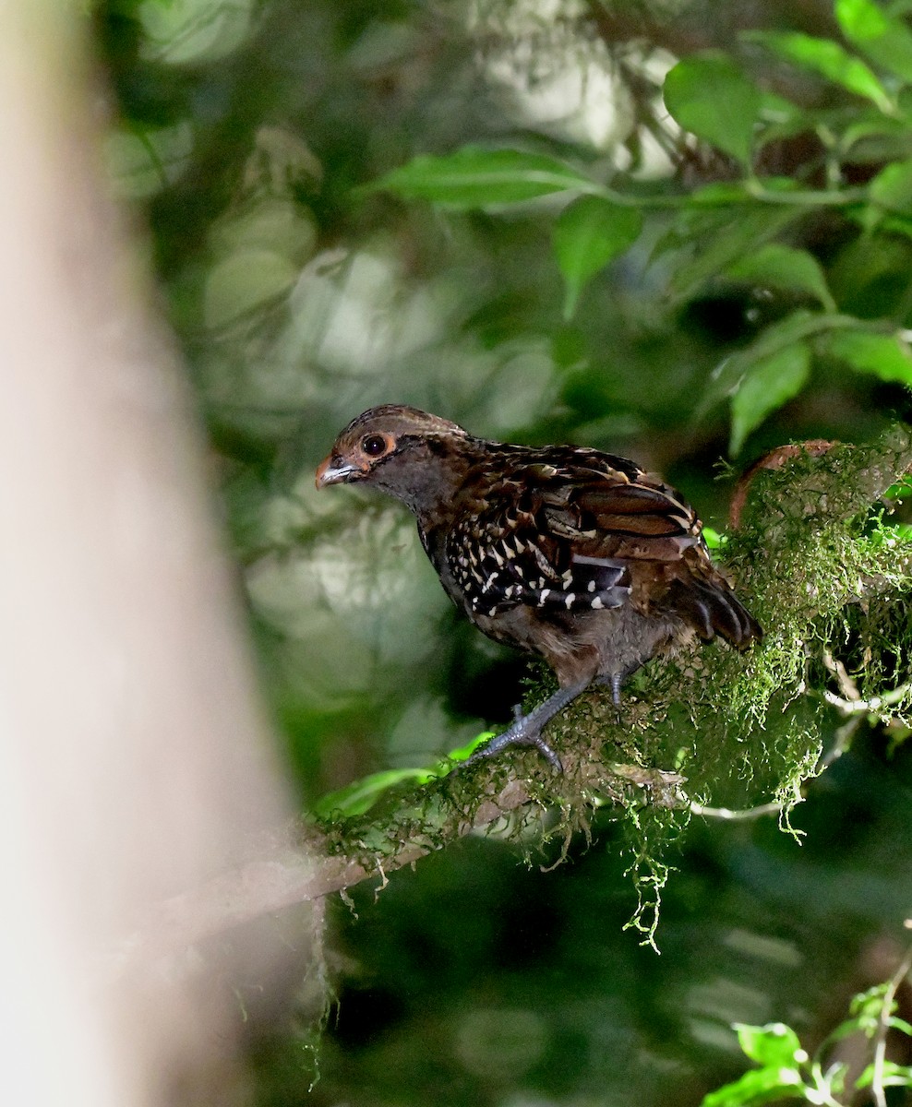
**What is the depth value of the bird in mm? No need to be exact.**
720 millimeters

